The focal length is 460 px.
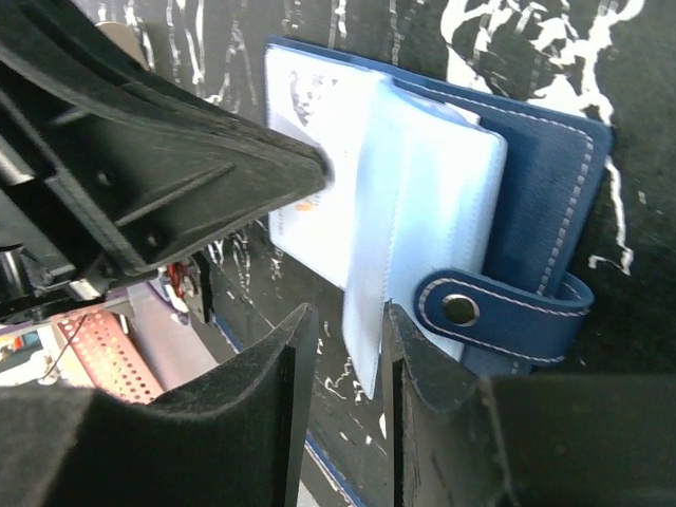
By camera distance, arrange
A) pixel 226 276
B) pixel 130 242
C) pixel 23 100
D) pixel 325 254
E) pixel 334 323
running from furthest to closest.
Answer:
pixel 226 276 → pixel 334 323 → pixel 325 254 → pixel 130 242 → pixel 23 100

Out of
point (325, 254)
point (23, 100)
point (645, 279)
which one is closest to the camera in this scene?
point (645, 279)

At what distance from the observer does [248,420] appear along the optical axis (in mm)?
65

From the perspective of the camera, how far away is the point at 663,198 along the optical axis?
10.0cm

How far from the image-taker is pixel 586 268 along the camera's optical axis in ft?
0.394

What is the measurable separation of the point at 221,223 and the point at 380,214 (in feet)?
0.235

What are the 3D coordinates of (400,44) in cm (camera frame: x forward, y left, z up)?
(15.2, -2.1, 7.0)

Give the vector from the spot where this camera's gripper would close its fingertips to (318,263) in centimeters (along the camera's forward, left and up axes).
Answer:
(6.8, 1.2, 1.4)

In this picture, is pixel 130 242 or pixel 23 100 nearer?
pixel 23 100

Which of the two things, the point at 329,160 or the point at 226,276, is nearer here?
the point at 329,160

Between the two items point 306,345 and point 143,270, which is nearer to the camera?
point 306,345

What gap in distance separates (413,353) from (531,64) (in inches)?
3.23

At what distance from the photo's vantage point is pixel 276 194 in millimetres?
186

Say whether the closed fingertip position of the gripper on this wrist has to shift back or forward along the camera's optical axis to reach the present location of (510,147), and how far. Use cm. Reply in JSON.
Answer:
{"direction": "back", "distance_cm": 2.3}

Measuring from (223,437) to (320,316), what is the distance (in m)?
0.198

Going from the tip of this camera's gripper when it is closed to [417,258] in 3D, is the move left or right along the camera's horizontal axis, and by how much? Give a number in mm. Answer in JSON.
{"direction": "right", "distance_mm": 22}

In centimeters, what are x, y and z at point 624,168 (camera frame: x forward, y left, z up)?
(10.5, -6.9, 2.1)

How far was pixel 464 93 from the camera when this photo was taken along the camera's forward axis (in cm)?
13.4

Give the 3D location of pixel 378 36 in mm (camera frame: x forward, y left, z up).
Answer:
(159, -14, 76)

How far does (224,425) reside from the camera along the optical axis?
5.5 cm

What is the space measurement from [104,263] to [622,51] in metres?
0.181

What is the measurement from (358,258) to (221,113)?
77 millimetres

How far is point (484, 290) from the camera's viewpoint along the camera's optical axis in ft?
0.381

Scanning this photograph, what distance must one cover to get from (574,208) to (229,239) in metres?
0.255

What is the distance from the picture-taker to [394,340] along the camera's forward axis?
0.106m

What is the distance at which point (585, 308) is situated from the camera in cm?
11.2

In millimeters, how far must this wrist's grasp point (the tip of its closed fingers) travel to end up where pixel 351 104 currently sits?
75
